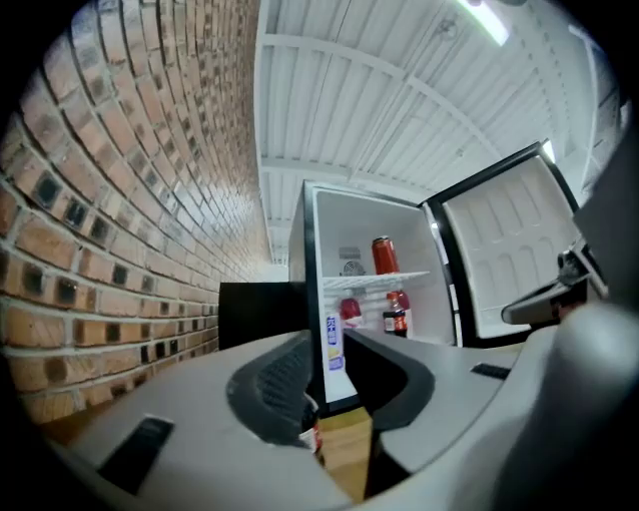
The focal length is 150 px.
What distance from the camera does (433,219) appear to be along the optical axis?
38.8 cm

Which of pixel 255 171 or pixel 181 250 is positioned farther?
pixel 255 171

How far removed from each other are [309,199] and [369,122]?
1.80 m

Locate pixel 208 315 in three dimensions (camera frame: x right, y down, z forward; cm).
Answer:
(-52.3, 28.3, 59.7)

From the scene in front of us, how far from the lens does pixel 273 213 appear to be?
111.85 inches

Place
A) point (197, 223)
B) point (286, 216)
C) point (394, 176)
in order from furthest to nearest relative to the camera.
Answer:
point (286, 216) → point (394, 176) → point (197, 223)

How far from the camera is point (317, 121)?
1317mm

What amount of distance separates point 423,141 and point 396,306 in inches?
92.81

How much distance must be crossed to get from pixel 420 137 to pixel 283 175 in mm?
1929

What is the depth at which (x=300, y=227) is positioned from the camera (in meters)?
0.30

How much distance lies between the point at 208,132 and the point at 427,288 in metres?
0.98

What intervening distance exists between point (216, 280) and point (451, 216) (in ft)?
3.34

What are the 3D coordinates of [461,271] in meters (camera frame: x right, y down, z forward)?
(0.370, 0.041, 0.308)

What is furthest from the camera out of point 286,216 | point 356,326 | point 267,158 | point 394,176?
point 286,216

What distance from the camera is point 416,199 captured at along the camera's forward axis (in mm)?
2507

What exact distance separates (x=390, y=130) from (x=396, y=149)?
1.174 ft

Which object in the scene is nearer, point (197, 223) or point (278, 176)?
point (197, 223)

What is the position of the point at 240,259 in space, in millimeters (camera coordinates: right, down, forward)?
(-656, 30, 1181)

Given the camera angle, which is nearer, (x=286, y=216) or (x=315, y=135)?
(x=315, y=135)

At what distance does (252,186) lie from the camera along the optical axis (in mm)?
1362

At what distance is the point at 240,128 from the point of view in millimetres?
738

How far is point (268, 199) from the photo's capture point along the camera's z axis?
2.44 metres

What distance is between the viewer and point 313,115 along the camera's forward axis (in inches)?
49.07
